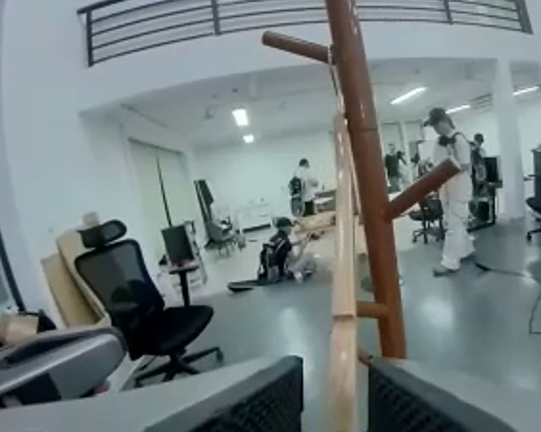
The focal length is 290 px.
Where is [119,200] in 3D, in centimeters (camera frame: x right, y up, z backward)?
(-203.6, 20.0, -383.2)

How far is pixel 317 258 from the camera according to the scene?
4.277 m

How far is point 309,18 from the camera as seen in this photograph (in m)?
3.165

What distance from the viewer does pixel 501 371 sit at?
120.5 cm

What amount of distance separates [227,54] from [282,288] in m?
2.785

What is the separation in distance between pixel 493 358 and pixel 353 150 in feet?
6.188

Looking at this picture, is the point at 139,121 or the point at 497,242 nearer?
the point at 497,242

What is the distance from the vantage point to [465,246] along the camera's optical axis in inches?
104.09

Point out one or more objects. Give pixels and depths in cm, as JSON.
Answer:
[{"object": "stand", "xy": [352, 66], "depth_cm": 24.3}]

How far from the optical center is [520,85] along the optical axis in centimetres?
416.9

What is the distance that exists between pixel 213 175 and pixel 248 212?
1060 mm

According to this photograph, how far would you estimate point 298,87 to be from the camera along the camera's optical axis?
4054 mm

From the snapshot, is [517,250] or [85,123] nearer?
[517,250]

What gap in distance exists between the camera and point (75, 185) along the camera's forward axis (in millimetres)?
2918

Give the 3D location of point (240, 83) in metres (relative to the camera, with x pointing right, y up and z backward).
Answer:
(-0.410, 1.654, -3.502)

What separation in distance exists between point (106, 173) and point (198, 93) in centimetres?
155.1

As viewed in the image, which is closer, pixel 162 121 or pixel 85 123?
pixel 85 123

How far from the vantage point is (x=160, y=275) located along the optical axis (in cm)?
444.6
